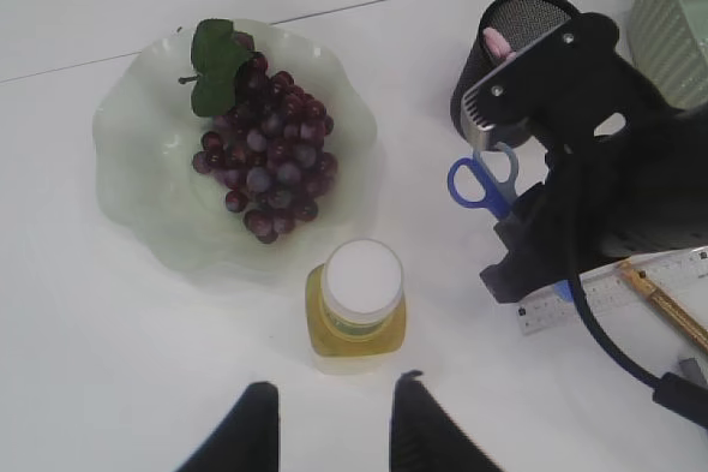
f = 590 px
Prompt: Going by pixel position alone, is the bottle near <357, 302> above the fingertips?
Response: Yes.

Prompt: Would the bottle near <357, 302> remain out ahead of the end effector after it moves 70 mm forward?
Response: yes

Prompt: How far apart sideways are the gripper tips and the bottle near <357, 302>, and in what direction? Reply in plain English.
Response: Estimate: 12 mm right.

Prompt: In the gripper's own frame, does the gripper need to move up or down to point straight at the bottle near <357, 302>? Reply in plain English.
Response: You'd move down.

